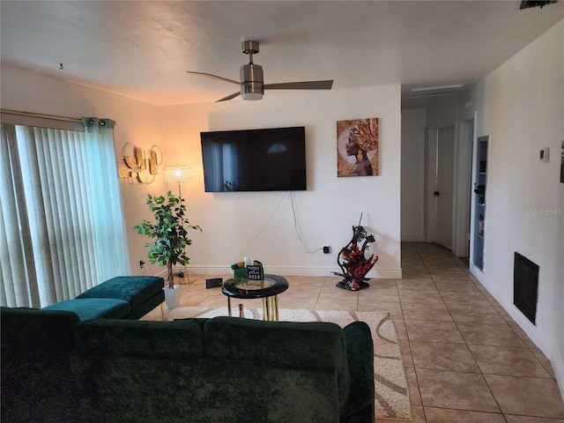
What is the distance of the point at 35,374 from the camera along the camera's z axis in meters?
1.67

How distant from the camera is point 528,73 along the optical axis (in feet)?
9.49

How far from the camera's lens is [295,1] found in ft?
6.19

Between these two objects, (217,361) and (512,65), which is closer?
(217,361)

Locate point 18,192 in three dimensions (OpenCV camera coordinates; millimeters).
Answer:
(-2205, -158, 2801)

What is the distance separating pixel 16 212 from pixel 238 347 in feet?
8.24

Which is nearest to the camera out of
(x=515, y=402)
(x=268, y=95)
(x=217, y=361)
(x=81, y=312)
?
(x=217, y=361)

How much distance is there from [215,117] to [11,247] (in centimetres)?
286

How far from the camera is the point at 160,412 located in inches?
61.6

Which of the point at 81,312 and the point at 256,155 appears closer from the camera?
the point at 81,312

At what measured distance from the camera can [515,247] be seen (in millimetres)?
3168

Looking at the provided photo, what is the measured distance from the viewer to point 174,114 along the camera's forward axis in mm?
4852

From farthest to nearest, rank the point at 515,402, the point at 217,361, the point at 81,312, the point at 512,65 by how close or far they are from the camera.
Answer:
the point at 512,65
the point at 81,312
the point at 515,402
the point at 217,361

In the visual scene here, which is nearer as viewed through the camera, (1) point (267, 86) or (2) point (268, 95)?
(1) point (267, 86)

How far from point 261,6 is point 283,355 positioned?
1.85 m

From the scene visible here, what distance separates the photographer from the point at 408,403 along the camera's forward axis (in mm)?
2133

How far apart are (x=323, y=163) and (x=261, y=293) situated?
2357 mm

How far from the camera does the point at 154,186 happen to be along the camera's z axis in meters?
4.73

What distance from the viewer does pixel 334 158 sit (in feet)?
14.6

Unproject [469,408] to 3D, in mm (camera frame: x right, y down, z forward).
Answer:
(1161, 1221, 2078)

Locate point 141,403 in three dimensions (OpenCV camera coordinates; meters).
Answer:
(-0.66, 0.90, 1.57)

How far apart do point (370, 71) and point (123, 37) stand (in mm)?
2326

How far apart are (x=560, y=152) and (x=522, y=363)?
1577mm
